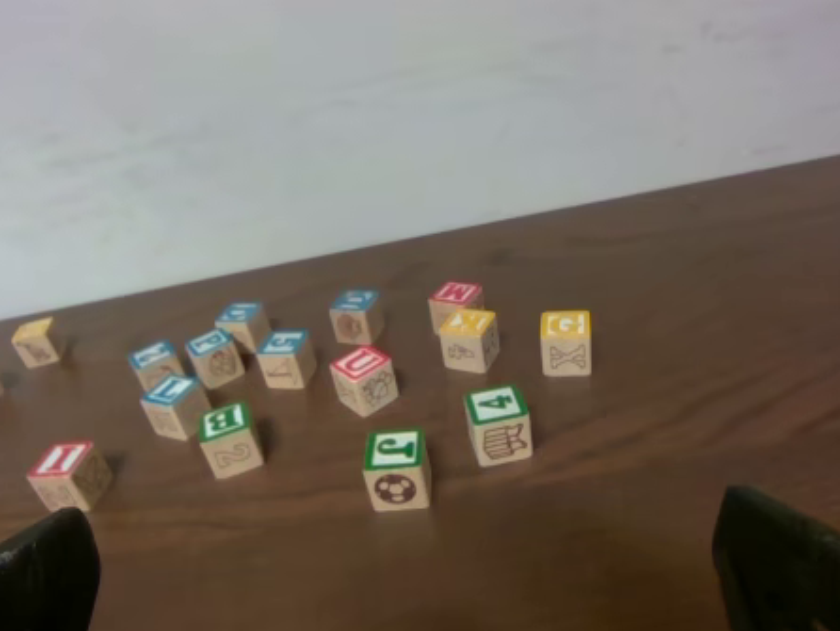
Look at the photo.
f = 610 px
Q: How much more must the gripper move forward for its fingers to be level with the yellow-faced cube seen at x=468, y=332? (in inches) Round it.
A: 11 in
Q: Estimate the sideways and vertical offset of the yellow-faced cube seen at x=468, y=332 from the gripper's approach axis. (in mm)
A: Right 49 mm, down 94 mm
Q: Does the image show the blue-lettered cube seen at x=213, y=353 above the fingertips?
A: Yes
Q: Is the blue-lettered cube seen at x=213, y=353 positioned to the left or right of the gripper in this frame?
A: Left
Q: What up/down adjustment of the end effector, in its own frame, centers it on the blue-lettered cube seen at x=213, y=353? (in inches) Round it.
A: Down 5 in
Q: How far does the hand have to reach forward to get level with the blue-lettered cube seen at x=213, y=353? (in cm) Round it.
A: 32 cm
